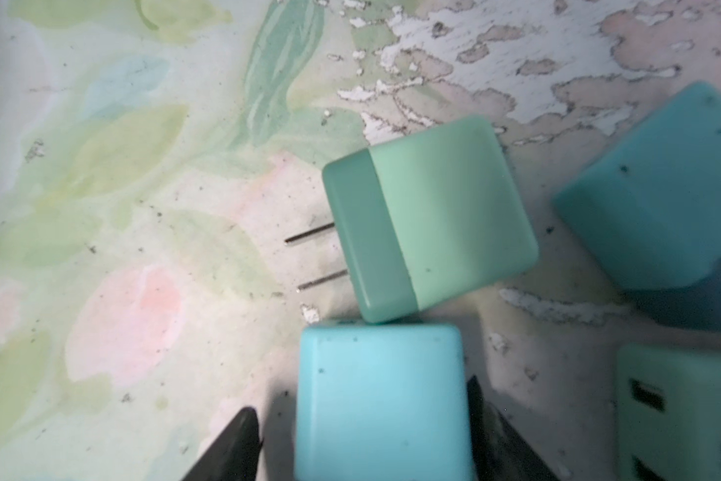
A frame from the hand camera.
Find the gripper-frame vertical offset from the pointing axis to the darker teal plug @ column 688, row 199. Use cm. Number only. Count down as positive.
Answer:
-5.9
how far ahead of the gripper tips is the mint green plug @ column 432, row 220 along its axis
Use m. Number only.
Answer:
0.012
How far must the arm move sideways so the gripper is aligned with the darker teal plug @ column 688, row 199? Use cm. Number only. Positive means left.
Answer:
-7.7
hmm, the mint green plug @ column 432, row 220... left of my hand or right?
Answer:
right
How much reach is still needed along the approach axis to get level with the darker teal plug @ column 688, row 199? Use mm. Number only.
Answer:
10
